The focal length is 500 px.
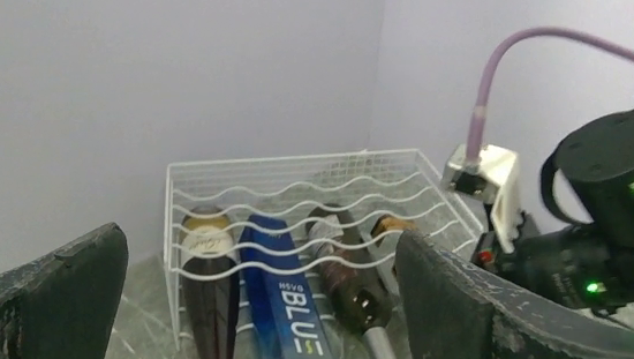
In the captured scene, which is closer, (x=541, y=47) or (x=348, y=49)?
(x=541, y=47)

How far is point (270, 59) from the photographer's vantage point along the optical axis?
0.777 metres

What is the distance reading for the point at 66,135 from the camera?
57.2 centimetres

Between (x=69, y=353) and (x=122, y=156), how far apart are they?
57.6 cm

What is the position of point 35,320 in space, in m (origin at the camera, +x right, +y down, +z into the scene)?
(-0.054, 0.027, 0.091)

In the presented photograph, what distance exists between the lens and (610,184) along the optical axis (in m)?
0.297

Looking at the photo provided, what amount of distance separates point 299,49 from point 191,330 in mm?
476

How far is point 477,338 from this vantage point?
0.090m

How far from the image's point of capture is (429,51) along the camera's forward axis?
3.003 ft

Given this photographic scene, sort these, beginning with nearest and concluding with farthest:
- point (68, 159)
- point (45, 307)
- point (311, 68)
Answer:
point (45, 307), point (68, 159), point (311, 68)

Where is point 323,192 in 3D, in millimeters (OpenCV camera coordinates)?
(8, 18, 730)

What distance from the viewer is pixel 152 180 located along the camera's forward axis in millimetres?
694

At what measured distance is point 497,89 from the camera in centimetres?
85.8

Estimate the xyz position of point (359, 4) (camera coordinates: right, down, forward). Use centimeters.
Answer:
(7.3, -31.0, 88.7)

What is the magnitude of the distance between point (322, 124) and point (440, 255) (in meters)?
0.829

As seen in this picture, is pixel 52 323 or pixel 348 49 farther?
pixel 348 49

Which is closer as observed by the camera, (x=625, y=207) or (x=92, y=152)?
(x=625, y=207)

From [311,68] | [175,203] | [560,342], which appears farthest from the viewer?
[311,68]

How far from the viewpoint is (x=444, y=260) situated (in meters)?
0.116

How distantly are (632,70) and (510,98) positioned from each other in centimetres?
17.6

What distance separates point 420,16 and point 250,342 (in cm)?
63.1

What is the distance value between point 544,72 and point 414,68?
231 mm

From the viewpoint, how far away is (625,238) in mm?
313
